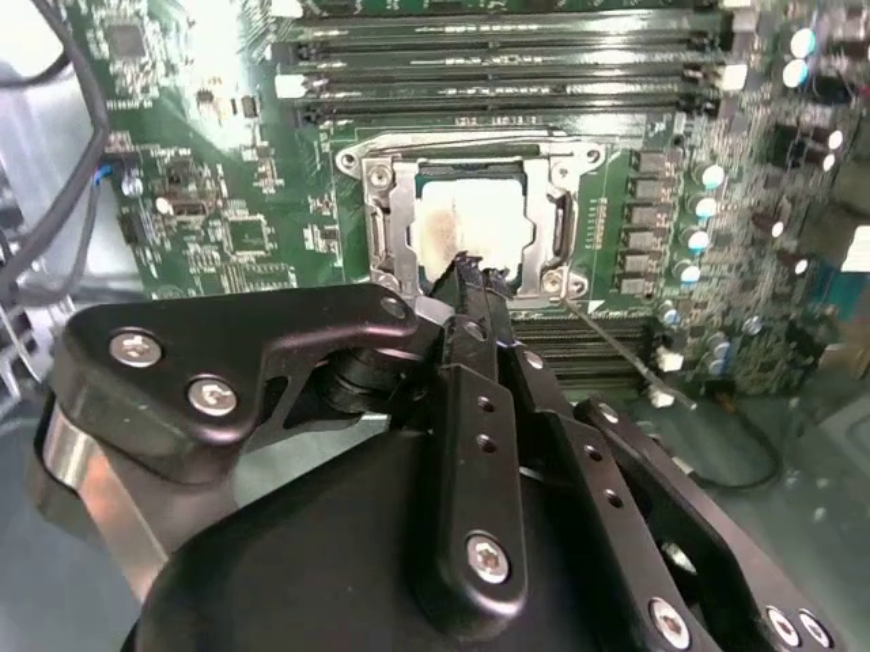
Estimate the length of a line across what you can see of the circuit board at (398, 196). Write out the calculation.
Actual size ≈ 28.3 cm
Opposite edges: (118, 196), (827, 196)
Apparent size = 827 − 118 = 709 px
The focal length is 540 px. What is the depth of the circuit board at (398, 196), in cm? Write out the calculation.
Depth = focal length × actual size ÷ apparent size = 540 × 28.3 ÷ 709 = 21.6 cm
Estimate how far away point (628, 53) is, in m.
0.187
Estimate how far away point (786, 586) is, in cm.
8.6
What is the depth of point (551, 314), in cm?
24.1
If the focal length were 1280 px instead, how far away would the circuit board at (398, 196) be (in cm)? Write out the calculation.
Depth = focal length × actual size ÷ apparent size = 1280 × 28.3 ÷ 709 = 51.1 cm
